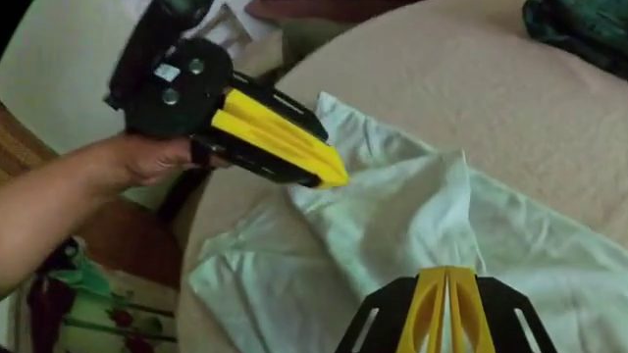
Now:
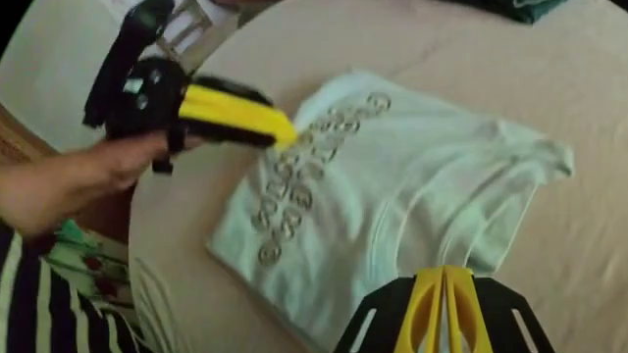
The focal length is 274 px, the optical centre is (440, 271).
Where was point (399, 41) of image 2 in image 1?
[591, 145]
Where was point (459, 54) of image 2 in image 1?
out of view
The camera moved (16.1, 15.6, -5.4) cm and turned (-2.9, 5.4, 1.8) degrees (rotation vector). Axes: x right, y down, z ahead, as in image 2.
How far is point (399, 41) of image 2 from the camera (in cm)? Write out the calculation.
In image 1: (591, 145)
Lens distortion: too large to triangulate
Estimated depth: about 26.7 cm
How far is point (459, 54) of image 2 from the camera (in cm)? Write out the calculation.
In image 1: out of view, so can't triangulate
Estimated depth: about 25.6 cm
